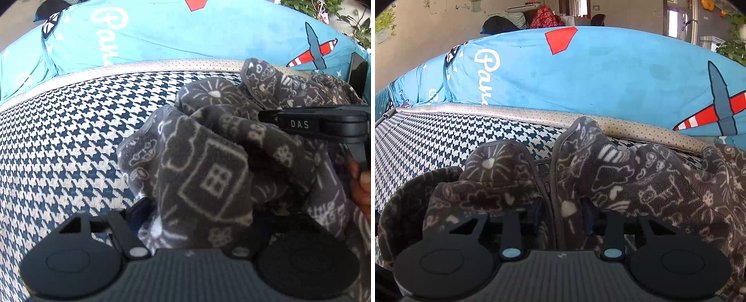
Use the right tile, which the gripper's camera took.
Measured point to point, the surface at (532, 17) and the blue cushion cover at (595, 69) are 175.5cm apart.
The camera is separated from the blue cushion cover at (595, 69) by 24.9cm.
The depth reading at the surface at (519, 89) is 31.4cm.
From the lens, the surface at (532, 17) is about 131.6cm away.
